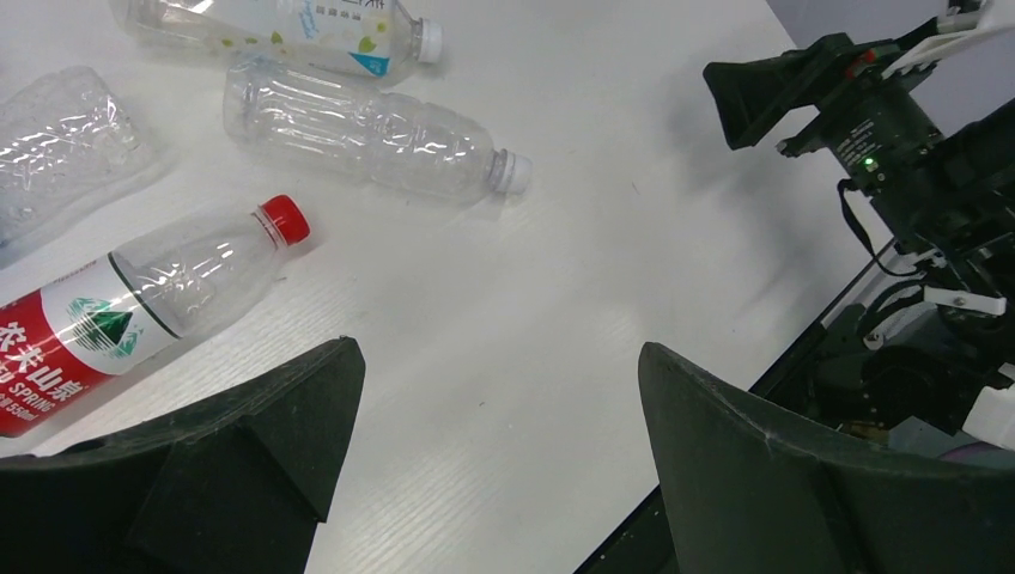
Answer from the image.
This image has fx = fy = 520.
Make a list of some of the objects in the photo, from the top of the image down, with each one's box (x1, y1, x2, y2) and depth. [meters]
1. clear plastic bottle: [110, 0, 443, 78]; 0.364 m
2. clear plastic bottle: [224, 59, 531, 199]; 0.342 m
3. clear plastic bottle: [0, 67, 162, 267]; 0.318 m
4. clear plastic bottle: [0, 196, 310, 436]; 0.306 m

